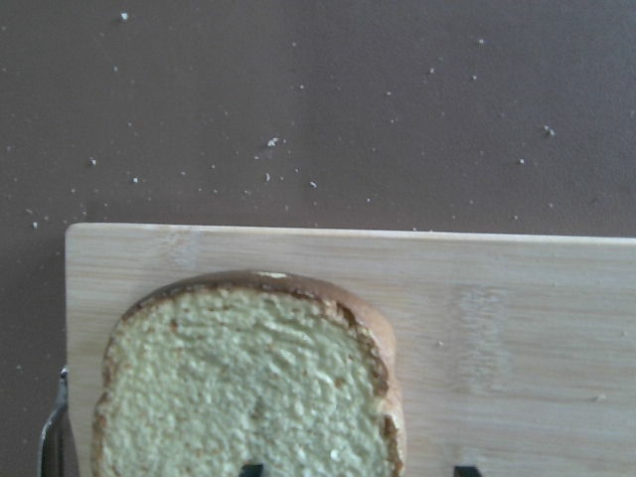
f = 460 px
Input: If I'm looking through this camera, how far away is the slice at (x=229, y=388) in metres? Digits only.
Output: 0.155
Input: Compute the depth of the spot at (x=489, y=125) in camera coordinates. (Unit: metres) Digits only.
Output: 0.169
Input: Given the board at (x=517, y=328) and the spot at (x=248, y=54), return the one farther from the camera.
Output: spot at (x=248, y=54)
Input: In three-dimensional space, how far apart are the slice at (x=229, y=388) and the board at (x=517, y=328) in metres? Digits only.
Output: 0.100
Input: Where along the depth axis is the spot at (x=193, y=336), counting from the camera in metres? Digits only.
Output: 0.157
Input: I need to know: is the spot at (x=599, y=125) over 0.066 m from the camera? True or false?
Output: True.
